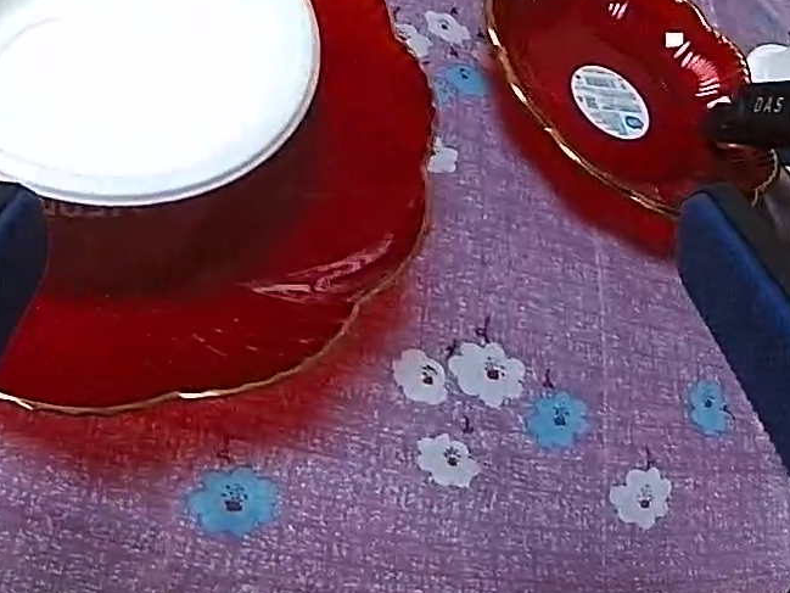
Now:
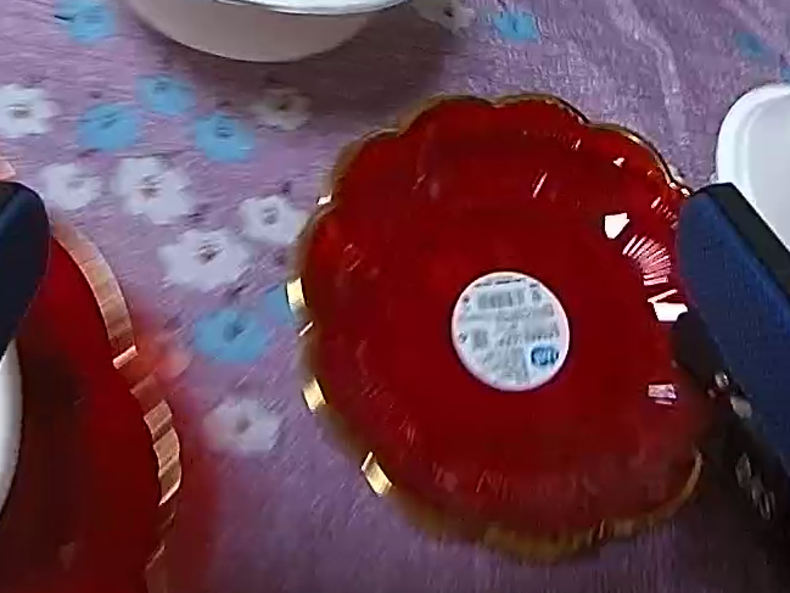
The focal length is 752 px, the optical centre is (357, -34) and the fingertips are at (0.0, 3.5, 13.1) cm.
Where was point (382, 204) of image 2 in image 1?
out of view
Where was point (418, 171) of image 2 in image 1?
out of view
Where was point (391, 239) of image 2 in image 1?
[532, 21]
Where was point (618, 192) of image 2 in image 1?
[677, 19]
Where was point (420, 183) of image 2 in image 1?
out of view
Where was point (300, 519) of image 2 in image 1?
[475, 225]
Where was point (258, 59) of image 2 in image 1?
out of view
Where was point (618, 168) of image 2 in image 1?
[677, 3]
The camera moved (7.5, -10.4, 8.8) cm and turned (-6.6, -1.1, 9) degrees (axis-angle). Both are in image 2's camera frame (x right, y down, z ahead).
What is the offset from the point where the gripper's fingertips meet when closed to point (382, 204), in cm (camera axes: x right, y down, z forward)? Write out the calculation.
Same point in image 1: out of view, so can't triangulate
Estimated depth ≈ 23.7 cm
Right of the camera ≈ 0.8 cm
Down from the camera ≈ 7.8 cm
From the fingertips = (right, down, depth) − fingertips = (0.8, 7.8, 23.7) − (0.0, 3.5, 13.1) = (0.8, 4.3, 10.6) cm
Is that point where the fingertips would close? no
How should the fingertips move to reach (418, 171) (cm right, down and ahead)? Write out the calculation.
Same point in image 1: out of view, so can't triangulate
Estimated depth ≈ 24.9 cm
Right of the camera ≈ 2.1 cm
Down from the camera ≈ 7.0 cm
From the fingertips = (right, down, depth) − fingertips = (2.1, 7.0, 24.9) − (0.0, 3.5, 13.1) = (2.1, 3.5, 11.8) cm
Is that point where the fingertips would close? no
